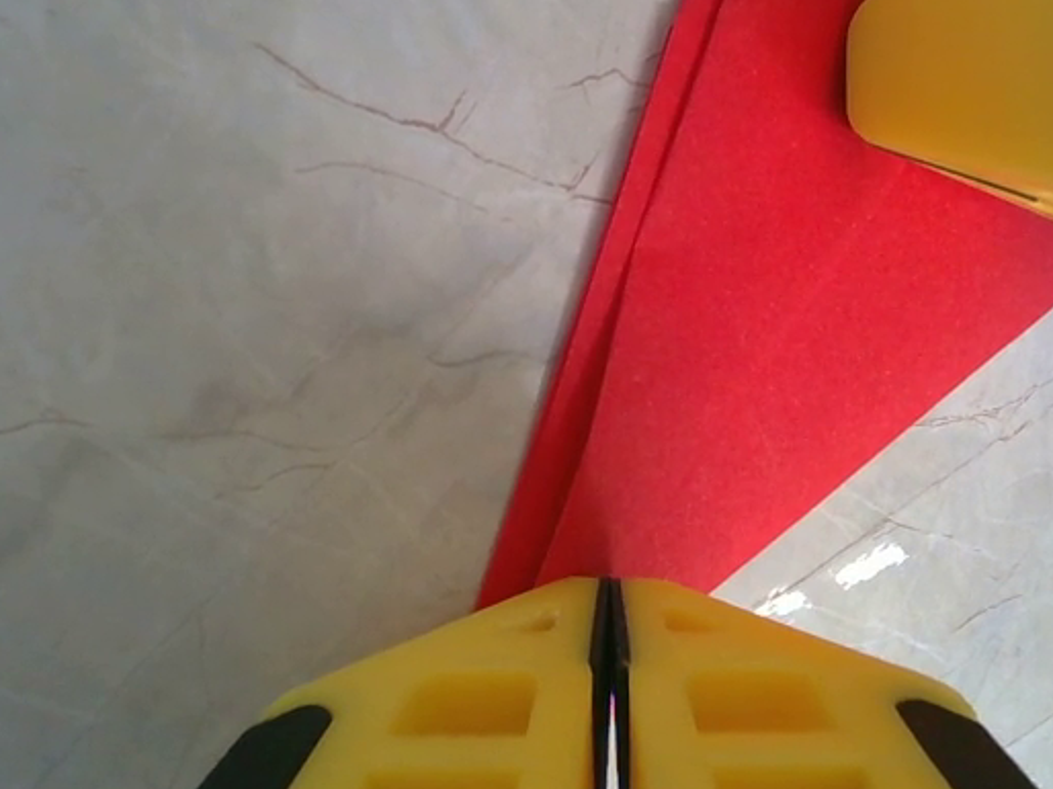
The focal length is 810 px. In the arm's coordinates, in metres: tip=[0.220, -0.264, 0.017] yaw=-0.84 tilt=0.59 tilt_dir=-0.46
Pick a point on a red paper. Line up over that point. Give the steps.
Red paper: at (797, 285)
Spot straight below the gripper: (594, 605)
Offset right in the picture ≈ 0.027 m
Offset up in the picture ≈ 0.036 m
Picture right, in the arm's axes = (cos(yaw), sin(yaw)) = (cos(-0.84), sin(-0.84)) = (0.667, -0.745)
Picture up, in the arm's axes = (-sin(yaw), cos(yaw)) = (0.745, 0.667)
Move = offset right × picture right + offset up × picture up = 0.027 × (0.667, -0.745) + 0.036 × (0.745, 0.667) = (0.045, 0.004) m
Target = tip + move = (0.220, -0.264) + (0.045, 0.004) = (0.265, -0.260) m
Length of the move = √(0.045² + 0.004²) = 0.045 m
Already lined up (within 0.02 m)? 0.045 ≥ 0.02, so no
